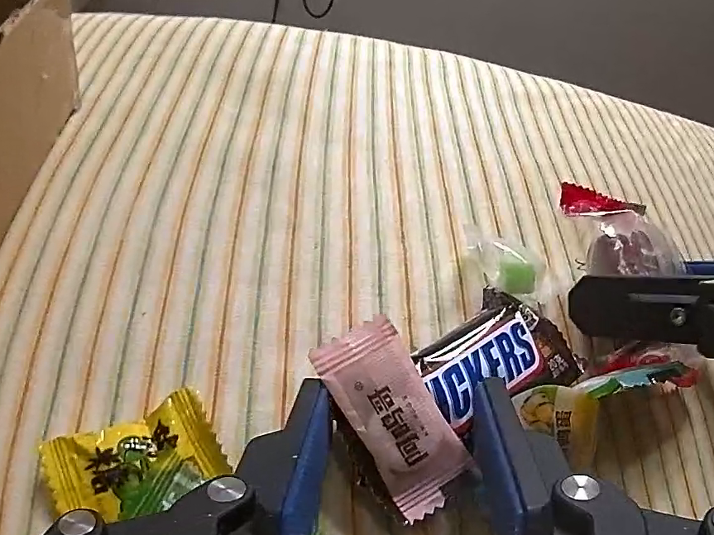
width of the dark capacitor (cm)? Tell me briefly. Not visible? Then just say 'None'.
None
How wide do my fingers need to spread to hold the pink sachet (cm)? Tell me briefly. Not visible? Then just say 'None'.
Around 2.0 centimeters, I'd say.
